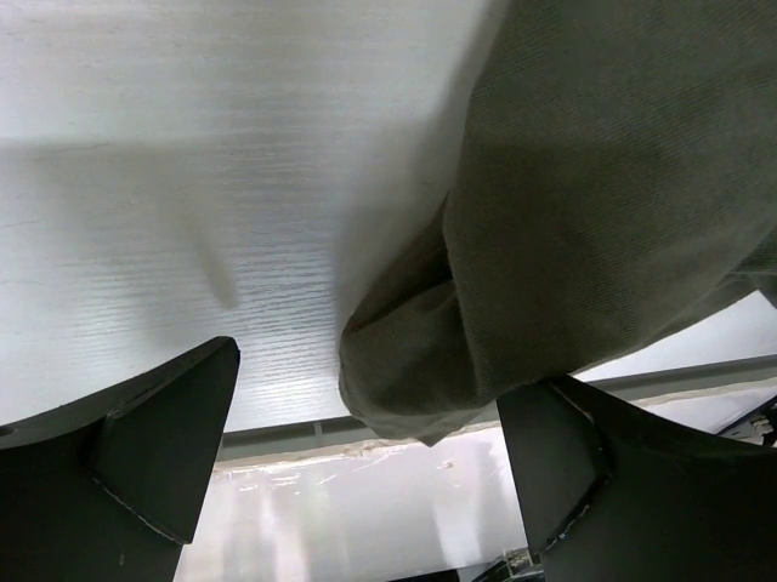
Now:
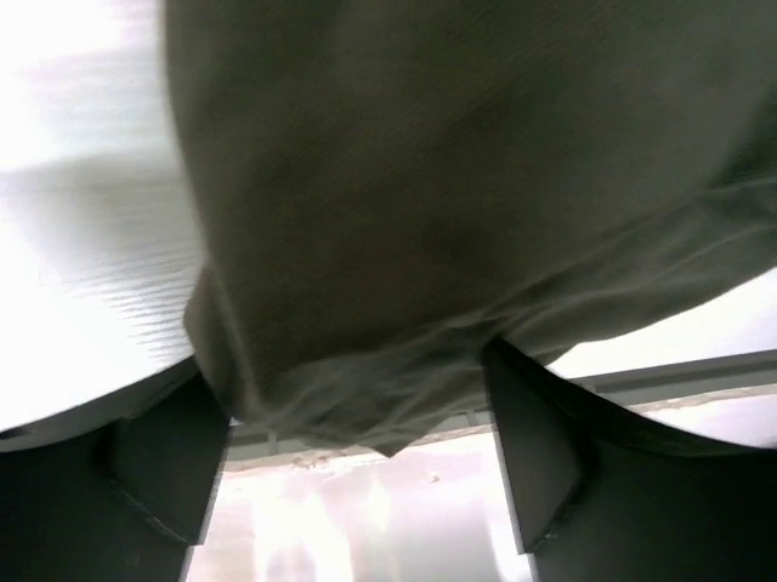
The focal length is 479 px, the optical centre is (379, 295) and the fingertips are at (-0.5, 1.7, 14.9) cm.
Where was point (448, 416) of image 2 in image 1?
[483, 411]
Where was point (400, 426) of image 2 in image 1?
[449, 421]
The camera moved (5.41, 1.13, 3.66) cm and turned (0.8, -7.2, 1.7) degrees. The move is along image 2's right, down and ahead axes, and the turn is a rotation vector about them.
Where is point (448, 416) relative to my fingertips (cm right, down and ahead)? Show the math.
Match in image 1: (483, 411)
Lens distortion: small
Without the rotation = (483, 411) rotated by (-0.8, 7.2, -1.7) degrees = (552, 418)
Parallax in x = 552 - 448 = 104 px
Pixels from centre = 552 - 379 = 173 px
Depth = (focal length * move right - pixels from centre * move ahead) / parallax = (479 * 5.41 - 173 * 3.66) / 104 = (2591.39 - 633.18) / 104 = 1958.21 / 104 = 18.8 cm
Right of the camera = (x - centre x) * depth / focal length = (448 - 379) * 18.8 / 479 = 2.7 cm
Down from the camera = (y - centre y) * depth / focal length = (416 - 295) * 18.8 / 479 = 4.7 cm
From the fingertips = (right, down, depth) - fingertips = (2.7, 4.7, 18.8) - (-0.5, 1.7, 14.9) = (3.2, 3.0, 3.9) cm
Between the fingers? no
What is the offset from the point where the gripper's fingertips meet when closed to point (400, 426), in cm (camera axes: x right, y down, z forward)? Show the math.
Match in image 1: (449, 421)
Lens distortion: small
Without the rotation = (449, 421) rotated by (-0.8, 7.2, -1.7) degrees = (516, 429)
Parallax in x = 516 - 400 = 116 px
Pixels from centre = 516 - 379 = 137 px
Depth = (focal length * move right - pixels from centre * move ahead) / parallax = (479 * 5.41 - 137 * 3.66) / 116 = (2591.39 - 501.42) / 116 = 2089.97 / 116 = 18.0 cm
Right of the camera = (x - centre x) * depth / focal length = (400 - 379) * 18.0 / 479 = 0.8 cm
Down from the camera = (y - centre y) * depth / focal length = (426 - 295) * 18.0 / 479 = 4.9 cm
From the fingertips = (right, down, depth) - fingertips = (0.8, 4.9, 18.0) - (-0.5, 1.7, 14.9) = (1.3, 3.2, 3.1) cm
Between the fingers? no
